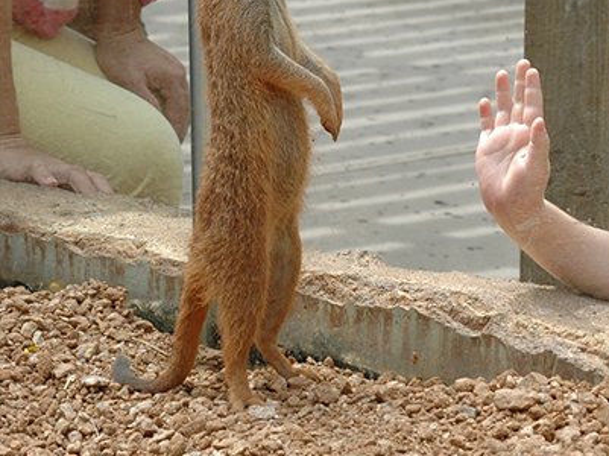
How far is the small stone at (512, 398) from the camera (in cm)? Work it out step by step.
Endpoints: (493, 400), (537, 400)
Actual size ~ 3.1 cm
Apparent size = 537 - 493 = 44 px
Focal length ~ 4540 px
Depth = focal length * actual size / apparent size = 4540 * 3.1 / 44 = 319.9 cm
